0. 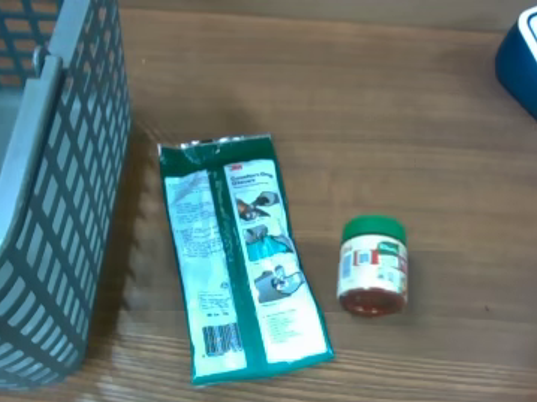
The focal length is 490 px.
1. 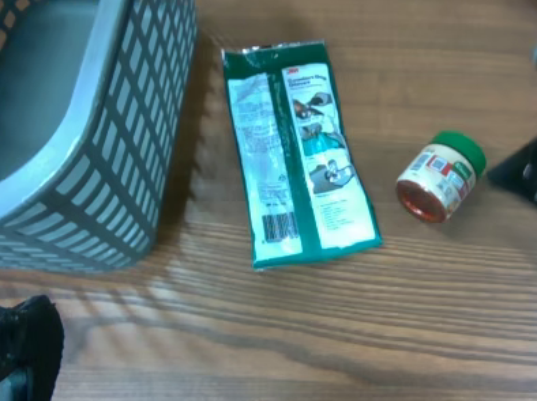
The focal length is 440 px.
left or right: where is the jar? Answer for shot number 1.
right
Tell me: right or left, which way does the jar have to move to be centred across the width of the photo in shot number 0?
left
